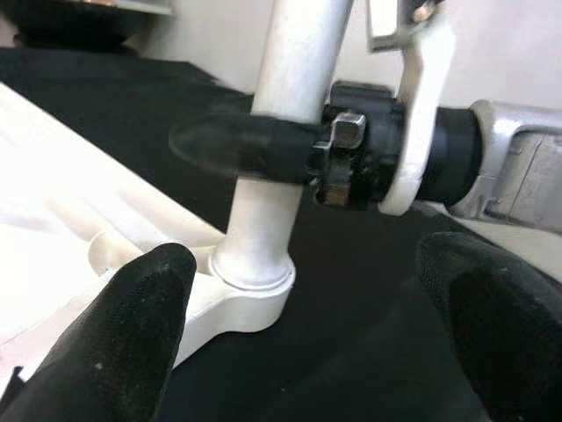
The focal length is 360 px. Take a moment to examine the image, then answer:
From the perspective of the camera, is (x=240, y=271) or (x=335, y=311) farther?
(x=335, y=311)

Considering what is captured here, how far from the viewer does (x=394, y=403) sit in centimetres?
25.7

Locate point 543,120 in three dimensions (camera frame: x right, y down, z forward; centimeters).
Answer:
(10.7, -3.7, 14.5)

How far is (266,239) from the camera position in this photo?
0.791 ft

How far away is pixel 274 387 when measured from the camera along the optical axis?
0.804ft

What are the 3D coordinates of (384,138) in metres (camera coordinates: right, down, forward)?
(0.044, -0.032, 0.158)

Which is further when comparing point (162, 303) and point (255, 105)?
point (255, 105)

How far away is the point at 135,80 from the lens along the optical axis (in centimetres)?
82.7

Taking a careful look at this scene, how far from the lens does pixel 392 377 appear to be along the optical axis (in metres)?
0.28

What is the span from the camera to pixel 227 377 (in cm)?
24.2

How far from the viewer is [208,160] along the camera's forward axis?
0.18 m

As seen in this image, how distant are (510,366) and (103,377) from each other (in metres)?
0.07

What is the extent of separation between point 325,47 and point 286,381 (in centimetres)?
21.7

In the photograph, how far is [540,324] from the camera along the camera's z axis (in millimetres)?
62

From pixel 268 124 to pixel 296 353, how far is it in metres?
0.18

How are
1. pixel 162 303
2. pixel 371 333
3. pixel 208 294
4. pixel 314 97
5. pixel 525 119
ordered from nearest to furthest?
pixel 162 303, pixel 525 119, pixel 314 97, pixel 208 294, pixel 371 333

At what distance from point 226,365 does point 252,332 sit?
0.04 m
